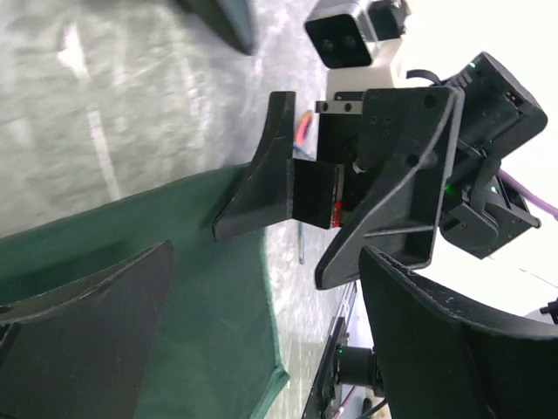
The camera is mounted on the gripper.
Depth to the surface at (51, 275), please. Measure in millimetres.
141 mm from the camera.
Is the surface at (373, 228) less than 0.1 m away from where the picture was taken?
no
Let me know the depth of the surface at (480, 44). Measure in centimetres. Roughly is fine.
The depth is 63 cm.
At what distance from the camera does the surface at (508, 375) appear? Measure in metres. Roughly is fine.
About 0.05 m from the camera.
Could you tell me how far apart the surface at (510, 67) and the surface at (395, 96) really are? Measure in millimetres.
~582 mm
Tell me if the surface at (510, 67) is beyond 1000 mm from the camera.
no
